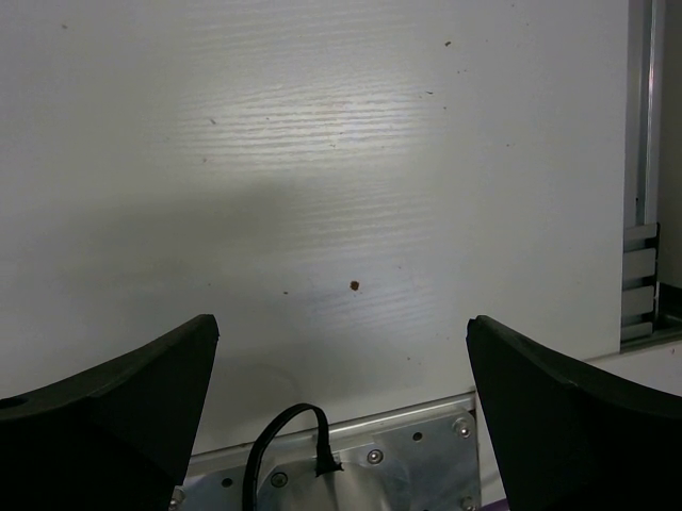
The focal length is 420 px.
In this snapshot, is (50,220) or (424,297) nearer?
(50,220)

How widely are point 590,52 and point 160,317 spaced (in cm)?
29.4

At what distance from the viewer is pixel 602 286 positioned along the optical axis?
0.923ft

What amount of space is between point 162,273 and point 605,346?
11.54 inches

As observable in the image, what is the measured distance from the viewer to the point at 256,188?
22.5 cm

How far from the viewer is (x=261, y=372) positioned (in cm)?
24.7

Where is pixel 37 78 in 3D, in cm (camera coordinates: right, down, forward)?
(-14.6, -8.6, 19.5)

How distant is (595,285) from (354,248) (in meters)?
0.169

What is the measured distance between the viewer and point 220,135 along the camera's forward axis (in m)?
0.216

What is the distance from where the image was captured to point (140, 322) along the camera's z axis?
227mm

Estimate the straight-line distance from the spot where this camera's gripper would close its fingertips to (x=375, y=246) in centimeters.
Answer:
10.3

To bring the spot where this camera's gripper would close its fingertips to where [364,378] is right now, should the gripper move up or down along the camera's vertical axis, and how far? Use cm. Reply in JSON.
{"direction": "down", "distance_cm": 5.2}

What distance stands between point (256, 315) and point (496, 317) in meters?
0.152

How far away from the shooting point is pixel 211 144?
0.216m

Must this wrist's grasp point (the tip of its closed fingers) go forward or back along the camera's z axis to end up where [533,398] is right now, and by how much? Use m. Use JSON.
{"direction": "back", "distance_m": 0.050}

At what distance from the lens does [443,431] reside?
26.1cm

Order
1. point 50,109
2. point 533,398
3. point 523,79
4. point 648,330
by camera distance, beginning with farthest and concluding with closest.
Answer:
1. point 648,330
2. point 523,79
3. point 50,109
4. point 533,398

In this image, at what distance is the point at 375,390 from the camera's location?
0.869ft

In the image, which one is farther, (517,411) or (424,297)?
(424,297)

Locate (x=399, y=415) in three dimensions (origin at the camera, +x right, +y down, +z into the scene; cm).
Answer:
(3.2, 10.0, 27.0)

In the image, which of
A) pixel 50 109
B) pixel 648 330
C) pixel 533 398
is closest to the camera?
pixel 533 398

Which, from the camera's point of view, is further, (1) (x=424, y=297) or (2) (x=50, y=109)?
(1) (x=424, y=297)

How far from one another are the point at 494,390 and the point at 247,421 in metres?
0.176

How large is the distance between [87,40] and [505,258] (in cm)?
25.5

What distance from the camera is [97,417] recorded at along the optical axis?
0.076 metres

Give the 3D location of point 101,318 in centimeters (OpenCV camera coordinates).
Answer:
(-13.2, 3.1, 22.2)

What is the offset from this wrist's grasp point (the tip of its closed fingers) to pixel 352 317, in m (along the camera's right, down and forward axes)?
(0.005, 0.013, 0.103)
